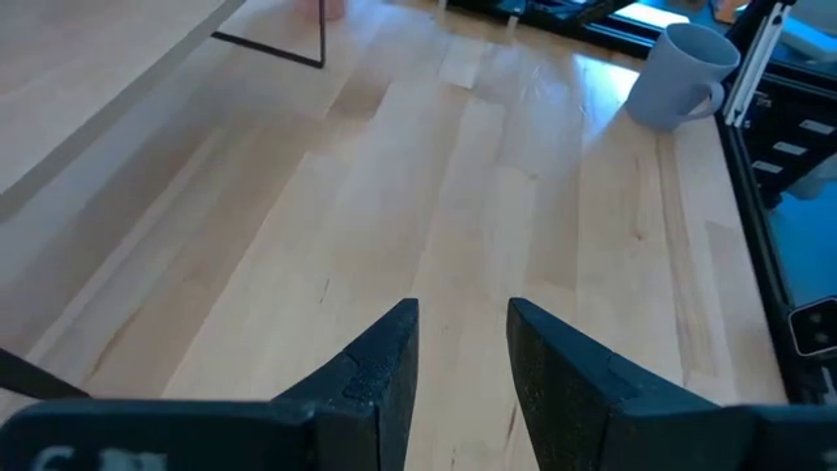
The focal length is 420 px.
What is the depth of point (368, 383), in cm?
6.2
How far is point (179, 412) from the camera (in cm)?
3.5
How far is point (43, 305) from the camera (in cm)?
30.3
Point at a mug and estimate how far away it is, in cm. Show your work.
Pixel: (675, 97)
Edges: (646, 61), (723, 99)
Size in the image = √((723 − 646)² + (99 − 61)²) = 86 px
Real size ≈ 9.5 cm
Distance from the camera = focal length × real size ÷ size in the image = 420 × 9.5 ÷ 86 = 46.4 cm
